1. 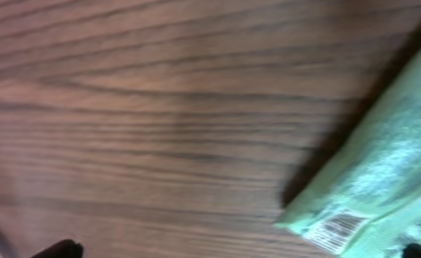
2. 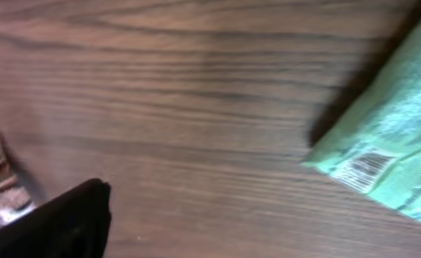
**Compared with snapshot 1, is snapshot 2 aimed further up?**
no

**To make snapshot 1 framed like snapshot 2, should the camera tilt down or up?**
down

